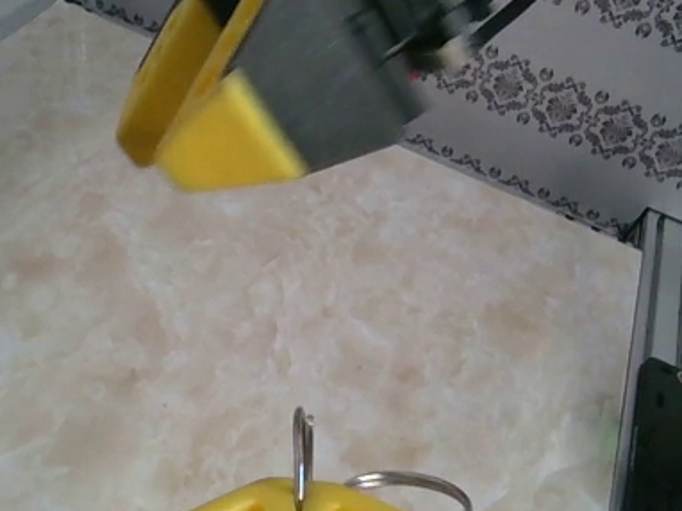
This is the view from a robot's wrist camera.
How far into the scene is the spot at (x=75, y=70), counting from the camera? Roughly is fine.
It's roughly 73 cm from the lens.

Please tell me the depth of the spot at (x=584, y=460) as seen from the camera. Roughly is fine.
Close to 56 cm.

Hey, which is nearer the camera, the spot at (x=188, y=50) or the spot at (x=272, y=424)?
The spot at (x=188, y=50) is the nearer one.

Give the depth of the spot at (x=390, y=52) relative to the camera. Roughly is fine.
It's about 20 cm away.

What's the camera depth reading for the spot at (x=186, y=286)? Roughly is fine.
Around 58 cm.

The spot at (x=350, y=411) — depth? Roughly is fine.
54 cm from the camera.

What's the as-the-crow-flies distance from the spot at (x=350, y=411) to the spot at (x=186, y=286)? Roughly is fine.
Just about 17 cm.

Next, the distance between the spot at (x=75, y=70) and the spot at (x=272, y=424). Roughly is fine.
Somewhere around 45 cm.

